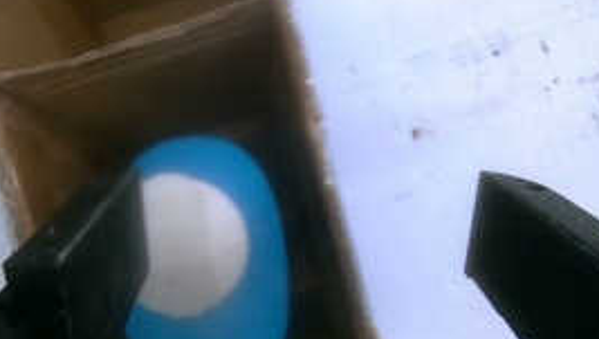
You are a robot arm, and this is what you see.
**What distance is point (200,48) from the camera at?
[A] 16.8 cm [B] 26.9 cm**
[A]

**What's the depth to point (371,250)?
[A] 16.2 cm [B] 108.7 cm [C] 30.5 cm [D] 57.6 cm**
[C]

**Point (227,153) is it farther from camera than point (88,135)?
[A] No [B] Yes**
[A]

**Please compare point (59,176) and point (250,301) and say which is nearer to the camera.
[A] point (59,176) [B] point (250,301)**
[B]

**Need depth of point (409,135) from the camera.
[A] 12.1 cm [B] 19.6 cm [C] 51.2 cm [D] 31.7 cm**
[D]

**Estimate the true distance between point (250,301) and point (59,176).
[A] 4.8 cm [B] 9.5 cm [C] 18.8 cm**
[B]

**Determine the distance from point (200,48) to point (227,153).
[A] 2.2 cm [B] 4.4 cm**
[B]

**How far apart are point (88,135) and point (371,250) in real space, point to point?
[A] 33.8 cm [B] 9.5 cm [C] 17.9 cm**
[C]

